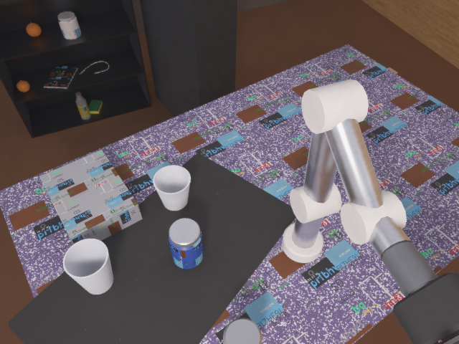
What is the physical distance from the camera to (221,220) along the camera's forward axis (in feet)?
3.070

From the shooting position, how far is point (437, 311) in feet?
1.598

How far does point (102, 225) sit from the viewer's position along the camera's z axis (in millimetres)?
861

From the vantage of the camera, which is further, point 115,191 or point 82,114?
point 82,114

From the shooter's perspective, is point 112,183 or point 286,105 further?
point 286,105

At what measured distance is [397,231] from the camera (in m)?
0.577

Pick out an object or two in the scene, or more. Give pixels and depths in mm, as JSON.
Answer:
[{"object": "cup", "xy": [173, 184], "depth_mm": 972}, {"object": "jar", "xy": [186, 243], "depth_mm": 770}]

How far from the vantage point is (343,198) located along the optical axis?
98.4cm

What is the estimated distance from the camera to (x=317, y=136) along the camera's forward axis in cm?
62.3

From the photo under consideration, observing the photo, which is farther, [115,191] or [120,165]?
[120,165]

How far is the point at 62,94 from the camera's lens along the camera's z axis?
2.432 meters

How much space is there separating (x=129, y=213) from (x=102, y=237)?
0.278 feet

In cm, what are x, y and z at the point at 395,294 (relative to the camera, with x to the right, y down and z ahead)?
(35.5, 26.3, 81.8)

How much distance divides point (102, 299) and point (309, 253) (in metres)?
0.453

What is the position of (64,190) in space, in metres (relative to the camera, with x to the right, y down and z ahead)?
(-0.394, 0.044, 0.910)

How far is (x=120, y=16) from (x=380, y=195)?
1992 mm

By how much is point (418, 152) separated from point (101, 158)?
2.875 feet

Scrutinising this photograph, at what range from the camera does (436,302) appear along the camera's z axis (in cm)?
49.2
